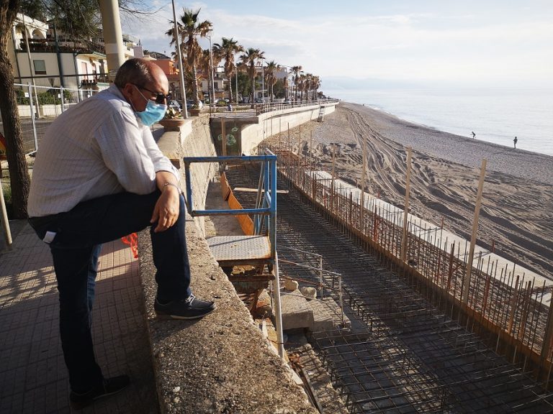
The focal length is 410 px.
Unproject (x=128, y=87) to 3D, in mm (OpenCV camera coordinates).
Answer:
(-732, -593, 2035)

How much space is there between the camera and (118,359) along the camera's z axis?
280cm

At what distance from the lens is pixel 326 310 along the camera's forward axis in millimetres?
8539

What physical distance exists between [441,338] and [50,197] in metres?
8.35

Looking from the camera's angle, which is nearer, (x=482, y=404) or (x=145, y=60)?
(x=145, y=60)

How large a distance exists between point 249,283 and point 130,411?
2353 millimetres

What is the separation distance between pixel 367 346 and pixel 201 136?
14.3 m

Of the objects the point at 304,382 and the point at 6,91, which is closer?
the point at 304,382

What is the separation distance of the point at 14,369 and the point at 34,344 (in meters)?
0.29

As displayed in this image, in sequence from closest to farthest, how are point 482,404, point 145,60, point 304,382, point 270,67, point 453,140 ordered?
point 145,60, point 304,382, point 482,404, point 453,140, point 270,67

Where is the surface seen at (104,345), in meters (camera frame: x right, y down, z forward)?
(-1.26, 1.01, 3.00)

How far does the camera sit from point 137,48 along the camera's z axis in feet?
22.8

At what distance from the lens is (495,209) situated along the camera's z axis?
2180cm

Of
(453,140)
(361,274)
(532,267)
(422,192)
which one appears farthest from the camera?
(453,140)

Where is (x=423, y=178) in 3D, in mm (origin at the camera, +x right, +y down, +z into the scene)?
(10040, -1949, 28188)

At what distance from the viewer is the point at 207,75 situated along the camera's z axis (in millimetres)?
57500

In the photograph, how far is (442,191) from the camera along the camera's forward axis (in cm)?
2497

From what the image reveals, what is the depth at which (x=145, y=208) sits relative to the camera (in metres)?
2.02

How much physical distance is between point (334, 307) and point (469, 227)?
41.0ft

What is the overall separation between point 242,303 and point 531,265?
15.6 metres

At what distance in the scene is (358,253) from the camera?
12.7m

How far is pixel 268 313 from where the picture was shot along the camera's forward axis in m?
6.29
